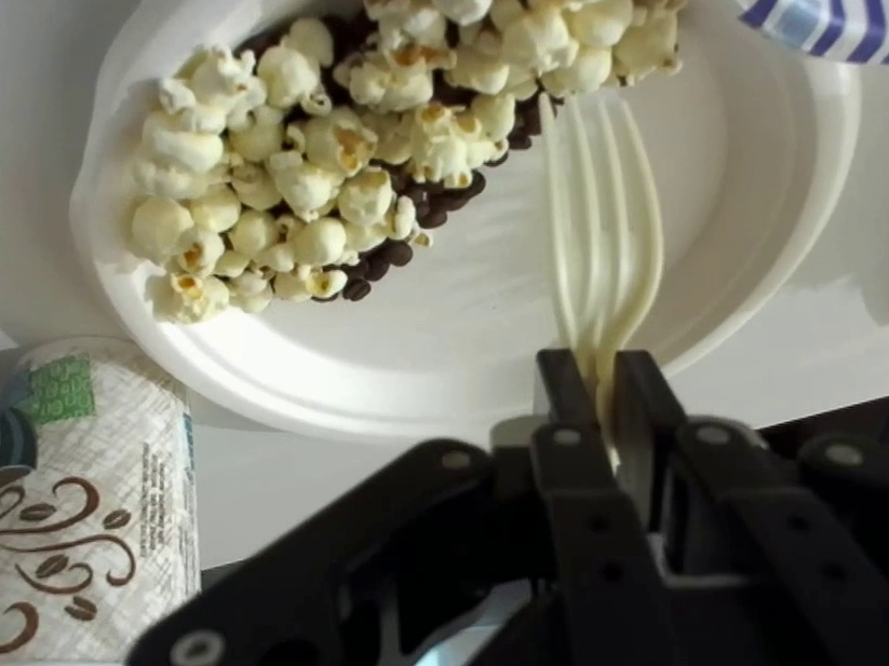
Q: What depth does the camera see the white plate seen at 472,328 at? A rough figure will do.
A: 30 cm
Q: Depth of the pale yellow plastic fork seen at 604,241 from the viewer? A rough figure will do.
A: 17 cm
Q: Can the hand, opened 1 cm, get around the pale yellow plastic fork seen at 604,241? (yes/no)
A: no
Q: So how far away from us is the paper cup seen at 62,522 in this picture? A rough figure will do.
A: 22 cm
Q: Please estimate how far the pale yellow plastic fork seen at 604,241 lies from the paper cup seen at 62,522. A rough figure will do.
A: 17 cm
